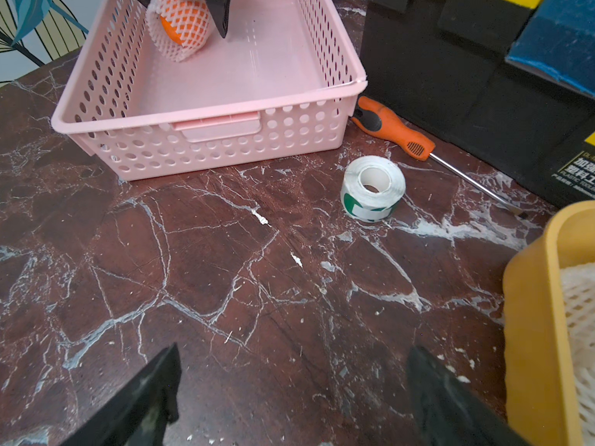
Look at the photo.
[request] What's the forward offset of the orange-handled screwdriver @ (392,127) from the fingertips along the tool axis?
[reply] 0.218 m
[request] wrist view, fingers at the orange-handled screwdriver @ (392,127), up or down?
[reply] up
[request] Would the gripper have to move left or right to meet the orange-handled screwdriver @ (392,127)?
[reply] right
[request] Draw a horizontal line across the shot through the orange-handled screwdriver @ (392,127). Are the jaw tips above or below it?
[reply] below
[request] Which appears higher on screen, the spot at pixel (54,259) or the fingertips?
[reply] the spot at pixel (54,259)
